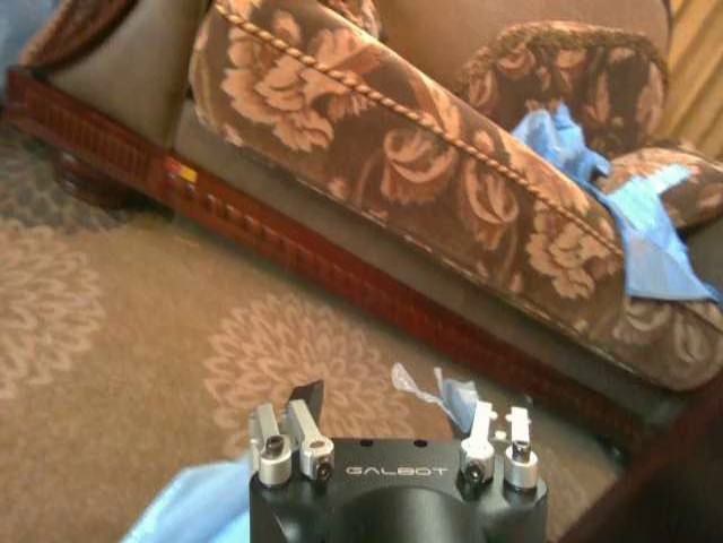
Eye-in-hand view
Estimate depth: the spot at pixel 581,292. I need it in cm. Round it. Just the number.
79
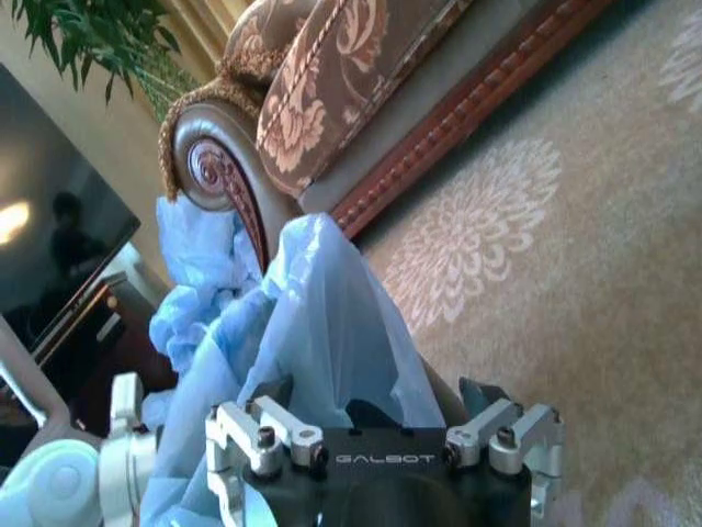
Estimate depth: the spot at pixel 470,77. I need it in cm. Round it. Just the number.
80
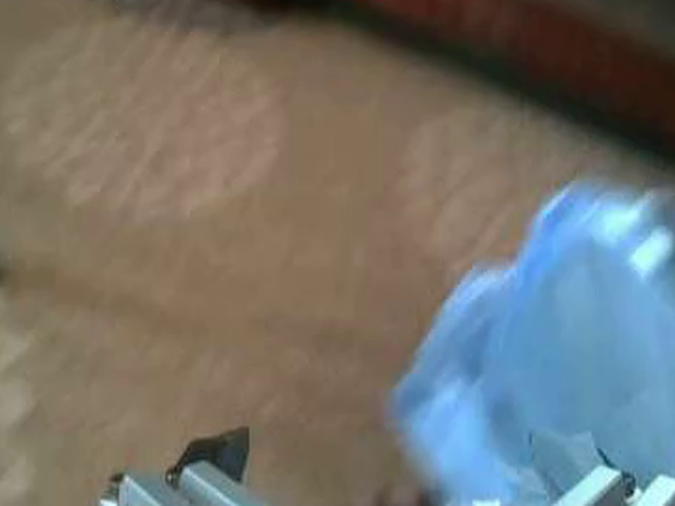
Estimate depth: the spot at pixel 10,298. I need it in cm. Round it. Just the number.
56
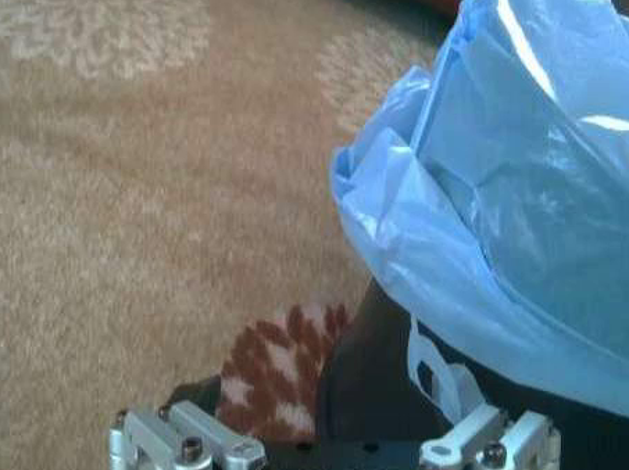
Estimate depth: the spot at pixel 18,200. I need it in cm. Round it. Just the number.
39
